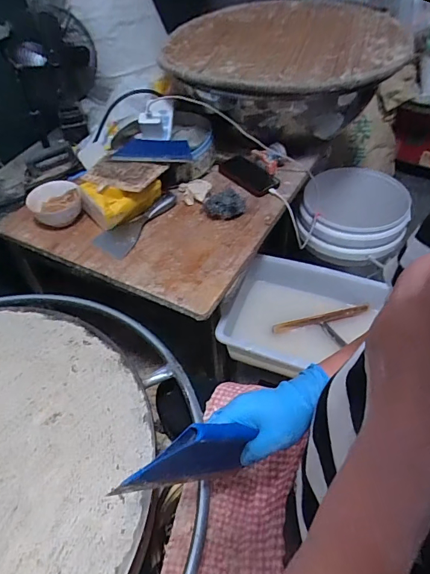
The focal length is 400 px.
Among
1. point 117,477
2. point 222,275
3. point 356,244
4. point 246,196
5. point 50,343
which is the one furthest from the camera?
point 356,244

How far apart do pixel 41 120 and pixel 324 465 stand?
1168mm

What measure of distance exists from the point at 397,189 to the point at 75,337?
1.100m

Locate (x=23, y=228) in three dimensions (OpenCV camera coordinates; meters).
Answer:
(-0.443, -0.135, 0.913)

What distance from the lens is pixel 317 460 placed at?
0.338m

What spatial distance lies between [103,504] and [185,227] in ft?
1.901

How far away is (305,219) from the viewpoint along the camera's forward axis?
3.713 feet

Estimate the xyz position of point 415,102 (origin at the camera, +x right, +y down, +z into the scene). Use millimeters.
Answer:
(751, -689, 1556)

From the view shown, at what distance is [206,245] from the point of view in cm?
84.7

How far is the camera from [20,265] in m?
1.182

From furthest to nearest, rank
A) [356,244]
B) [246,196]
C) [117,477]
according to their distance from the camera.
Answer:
[356,244]
[246,196]
[117,477]

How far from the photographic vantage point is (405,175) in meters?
1.732

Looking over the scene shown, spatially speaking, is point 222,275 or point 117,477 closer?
point 117,477

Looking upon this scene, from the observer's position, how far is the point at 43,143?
4.009 feet

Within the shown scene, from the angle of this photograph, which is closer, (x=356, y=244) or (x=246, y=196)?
(x=246, y=196)

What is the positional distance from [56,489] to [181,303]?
1.197ft

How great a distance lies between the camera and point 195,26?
1.098 m

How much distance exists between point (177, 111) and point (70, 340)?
67.9 centimetres

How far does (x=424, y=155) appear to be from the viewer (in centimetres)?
167.6

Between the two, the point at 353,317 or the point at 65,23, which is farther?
the point at 65,23

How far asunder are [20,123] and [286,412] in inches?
45.46

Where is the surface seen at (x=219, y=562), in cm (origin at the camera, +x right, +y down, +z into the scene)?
(0.6, 39.4, 55.2)

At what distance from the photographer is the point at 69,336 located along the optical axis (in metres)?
0.672
